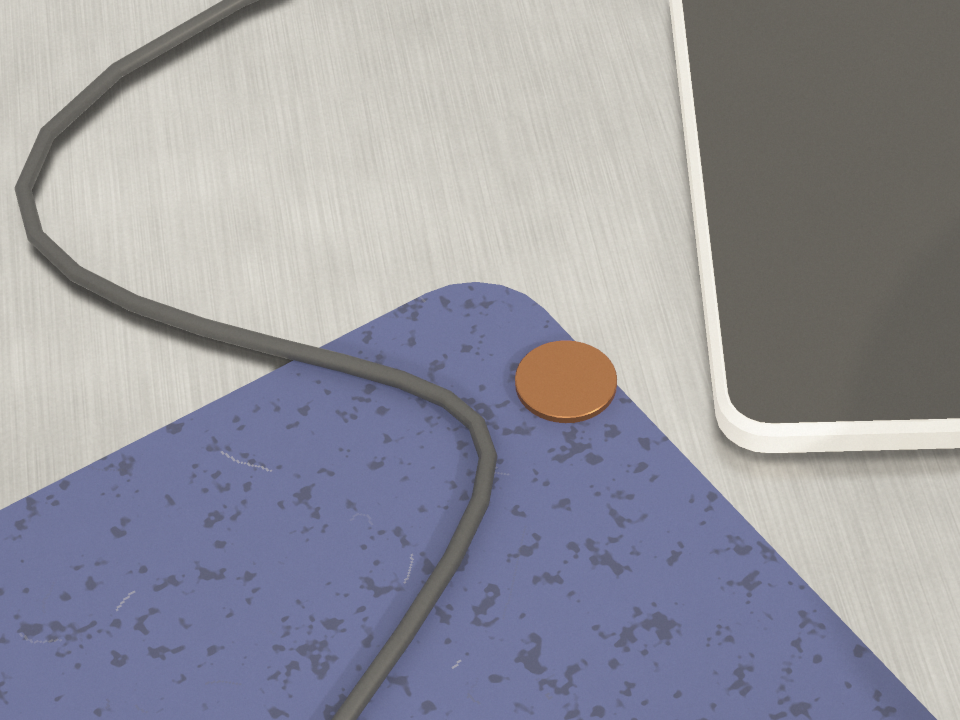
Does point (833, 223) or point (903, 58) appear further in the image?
point (903, 58)

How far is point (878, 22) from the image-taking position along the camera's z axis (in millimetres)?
525

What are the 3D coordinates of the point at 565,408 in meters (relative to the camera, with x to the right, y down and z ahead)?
(0.017, 0.009, 0.462)

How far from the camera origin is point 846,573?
0.44 m

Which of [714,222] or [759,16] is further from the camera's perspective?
[759,16]

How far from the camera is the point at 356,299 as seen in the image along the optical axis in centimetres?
48.5

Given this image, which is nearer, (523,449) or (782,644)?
(782,644)

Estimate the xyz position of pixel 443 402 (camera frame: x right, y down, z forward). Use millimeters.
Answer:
(-7, 8, 462)

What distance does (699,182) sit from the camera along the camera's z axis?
19.46 inches

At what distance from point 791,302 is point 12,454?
0.15m

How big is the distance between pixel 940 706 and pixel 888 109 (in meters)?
0.14

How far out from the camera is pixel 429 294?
0.48 meters

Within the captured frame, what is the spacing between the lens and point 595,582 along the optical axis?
0.44 metres

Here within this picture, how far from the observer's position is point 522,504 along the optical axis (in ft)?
1.47

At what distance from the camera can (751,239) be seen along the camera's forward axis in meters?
0.48

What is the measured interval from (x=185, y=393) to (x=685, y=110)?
0.411ft

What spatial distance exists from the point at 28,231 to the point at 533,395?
11.3cm
